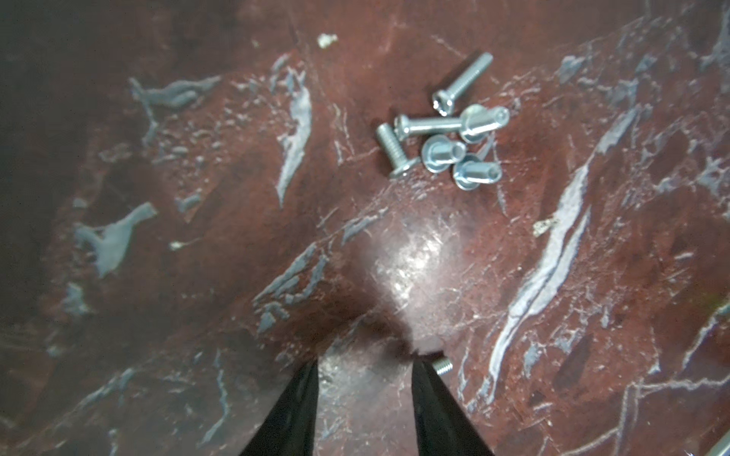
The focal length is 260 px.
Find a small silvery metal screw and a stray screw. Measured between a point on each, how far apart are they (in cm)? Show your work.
Small silvery metal screw: at (445, 97), depth ≈ 8.0 cm
Stray screw: at (409, 127), depth ≈ 8.0 cm
Difference in the image plane ≈ 1.4 cm
Depth difference = 8.0 - 8.0 = 0.0 cm
Total distance = √(difference in the image plane² + depth difference²) = √(1.4² + 0.0²) = 1.4 cm
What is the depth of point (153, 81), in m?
0.07
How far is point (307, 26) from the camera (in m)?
0.07
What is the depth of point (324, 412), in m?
0.10
